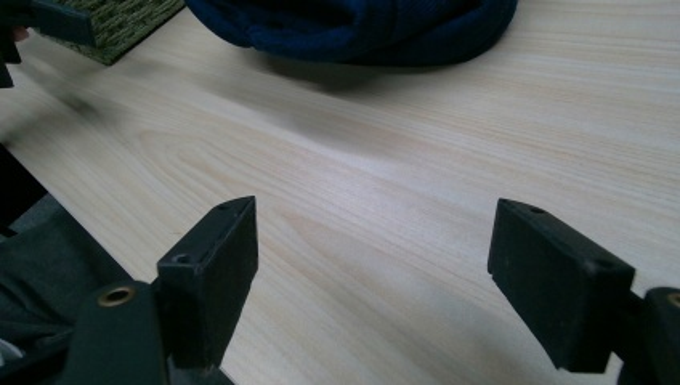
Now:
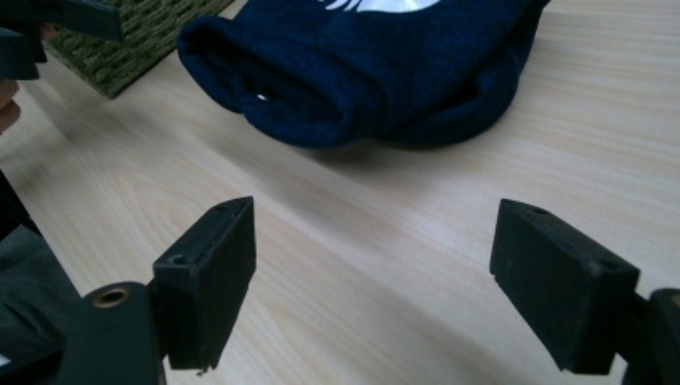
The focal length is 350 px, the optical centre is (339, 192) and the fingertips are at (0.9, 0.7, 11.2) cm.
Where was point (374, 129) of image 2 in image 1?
[384, 35]
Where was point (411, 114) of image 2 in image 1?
[418, 23]
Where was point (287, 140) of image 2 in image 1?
[300, 54]
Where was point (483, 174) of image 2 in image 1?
[489, 85]
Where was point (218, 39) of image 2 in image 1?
out of view
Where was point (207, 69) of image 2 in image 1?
[213, 7]
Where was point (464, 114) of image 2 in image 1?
[469, 23]
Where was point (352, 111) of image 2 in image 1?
[364, 8]
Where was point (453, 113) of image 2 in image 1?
[458, 22]
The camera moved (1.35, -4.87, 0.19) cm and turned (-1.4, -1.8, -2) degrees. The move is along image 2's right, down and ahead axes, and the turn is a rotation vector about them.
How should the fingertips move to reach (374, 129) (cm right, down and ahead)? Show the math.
Same point in image 1: (384, 35)
Lens distortion: small
With the camera's turn undone = (384, 35) rotated by (1.4, 1.8, 2) degrees = (402, 26)
Disparity in y = 26 − 129 = -103 px
Pixels from centre = 26 − 192 = -166 px
Depth = (focal length × move down − pixels from centre × move ahead) ÷ disparity = (350 × (-4.87) − (-166) × 0.19) ÷ (-103) = (-1704.5 − (-31.54)) ÷ (-103) = -1672.96 ÷ (-103) = 16.2 cm
Right of the camera = (x − centre x) × depth ÷ focal length = (374 − 339) × 16.2 ÷ 350 = 1.6 cm
Down from the camera = (y − centre y) × depth ÷ focal length = (129 − 192) × 16.2 ÷ 350 = -2.9 cm
From the fingertips = (right, down, depth) − fingertips = (1.6, -2.9, 16.2) − (0.9, 0.7, 11.2) = (0.7, -3.6, 5.0) cm
Would the fingertips close on that exact spot? no
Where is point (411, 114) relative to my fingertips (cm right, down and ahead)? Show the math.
Same point in image 1: (418, 23)
Lens distortion: small
With the camera's turn undone = (418, 23) rotated by (1.4, 1.8, 2) degrees = (437, 14)
Disparity in y = 14 − 114 = -100 px
Pixels from centre = 14 − 192 = -178 px
Depth = (focal length × move down − pixels from centre × move ahead) ÷ disparity = (350 × (-4.87) − (-178) × 0.19) ÷ (-100) = (-1704.5 − (-33.82)) ÷ (-100) = -1670.68 ÷ (-100) = 16.7 cm
Right of the camera = (x − centre x) × depth ÷ focal length = (411 − 339) × 16.7 ÷ 350 = 3.4 cm
Down from the camera = (y − centre y) × depth ÷ focal length = (114 − 192) × 16.7 ÷ 350 = -3.7 cm
From the fingertips = (right, down, depth) − fingertips = (3.4, -3.7, 16.7) − (0.9, 0.7, 11.2) = (2.5, -4.4, 5.5) cm
Would the fingertips close on that exact spot? no
